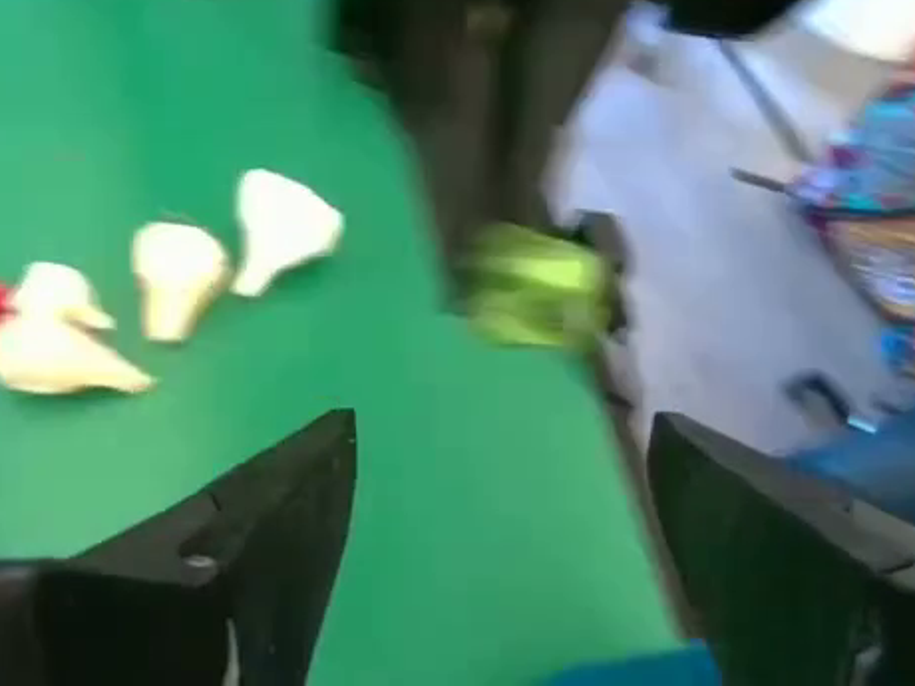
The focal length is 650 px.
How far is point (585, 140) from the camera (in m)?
1.95
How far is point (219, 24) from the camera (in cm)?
52.1
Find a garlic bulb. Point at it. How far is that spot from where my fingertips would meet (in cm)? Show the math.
Where the fingertips would meet: at (501, 447), depth ≈ 11.0 cm
Garlic bulb: at (291, 225), depth ≈ 37.3 cm
Forward = object depth - fingertip depth = 37.3 - 11.0 = 26.3 cm
Right of the fingertips ≈ -9.7 cm
Down from the fingertips ≈ -8.2 cm
Total distance = √(forward² + right² + down²) = √(26.3² + (-9.7)² + (-8.2)²) = 29.2 cm
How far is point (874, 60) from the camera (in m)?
3.00
